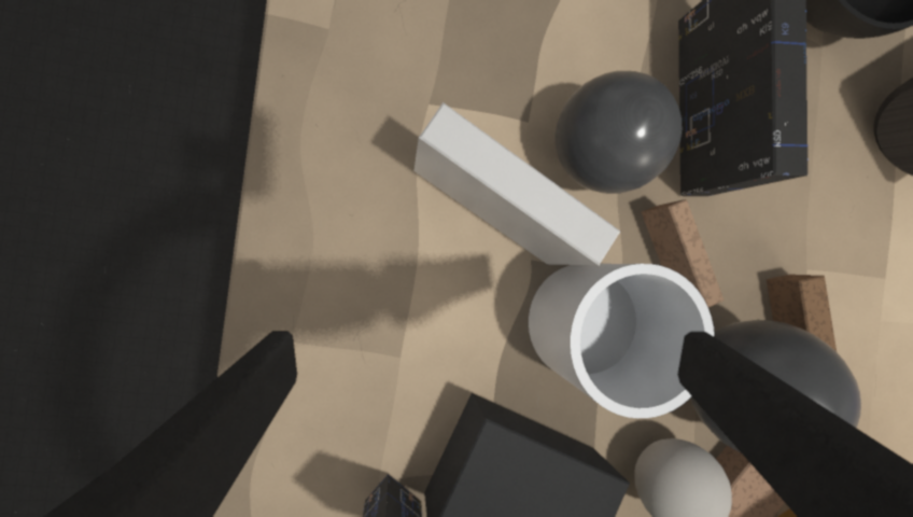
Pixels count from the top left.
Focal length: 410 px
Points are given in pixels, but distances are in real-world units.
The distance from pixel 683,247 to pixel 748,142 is 54 millimeters.
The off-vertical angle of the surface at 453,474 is 1°.
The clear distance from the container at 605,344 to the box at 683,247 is 21 millimeters.
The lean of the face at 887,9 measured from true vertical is 36°.
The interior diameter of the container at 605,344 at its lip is 55 millimeters.
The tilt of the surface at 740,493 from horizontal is 0°.
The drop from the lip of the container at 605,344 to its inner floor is 52 millimeters.
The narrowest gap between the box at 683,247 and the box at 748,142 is 15 millimeters.
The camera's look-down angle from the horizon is 82°.
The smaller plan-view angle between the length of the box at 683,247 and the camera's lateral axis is 68°.
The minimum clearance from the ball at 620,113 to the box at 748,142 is 26 millimeters.
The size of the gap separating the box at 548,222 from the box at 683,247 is 47 millimeters.
